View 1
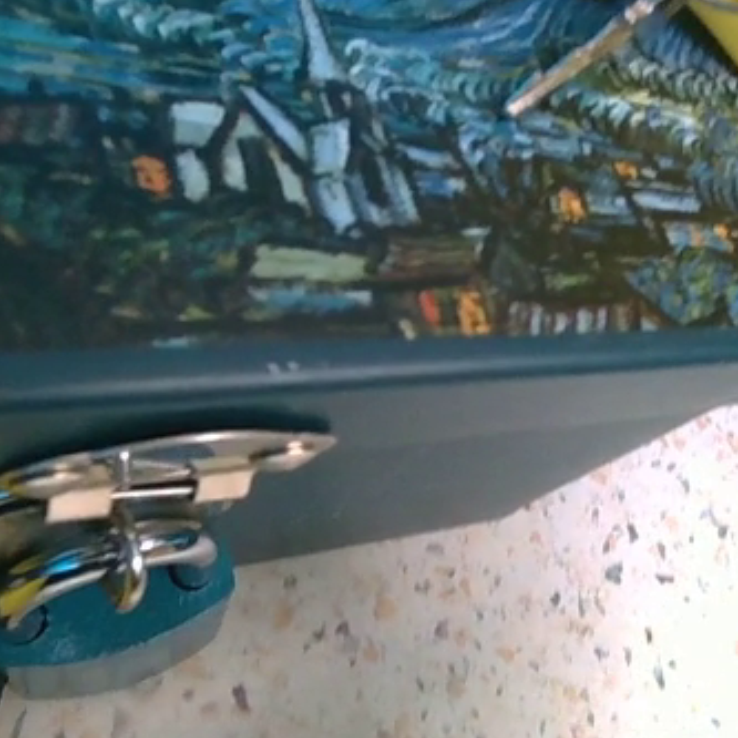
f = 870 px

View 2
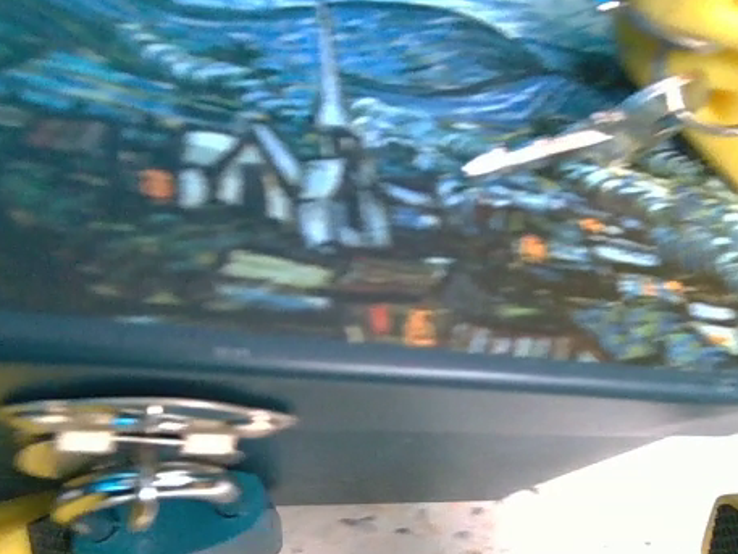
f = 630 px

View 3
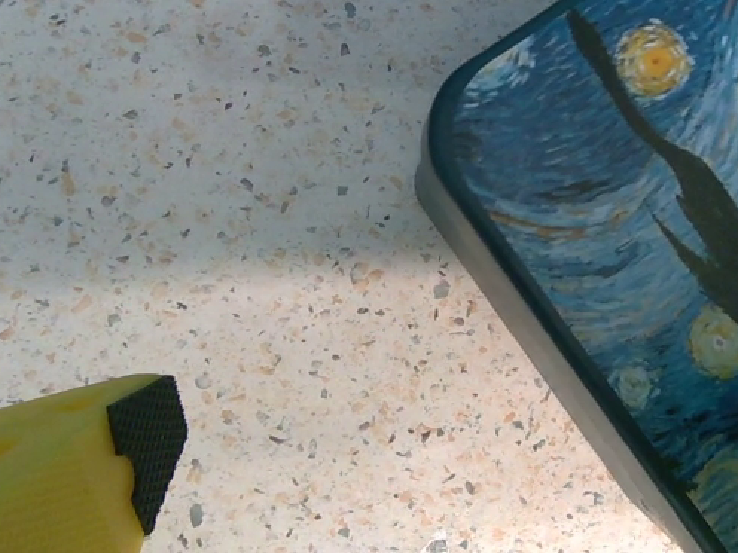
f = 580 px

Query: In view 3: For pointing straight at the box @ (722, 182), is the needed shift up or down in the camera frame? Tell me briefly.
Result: Up, in its own frame.
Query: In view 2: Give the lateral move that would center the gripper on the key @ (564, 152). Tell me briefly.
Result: Should be 18 millimeters to the right.
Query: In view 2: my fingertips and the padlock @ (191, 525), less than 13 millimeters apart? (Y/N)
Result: N
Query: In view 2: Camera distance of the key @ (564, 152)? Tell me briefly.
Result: Depth: 72 millimeters.
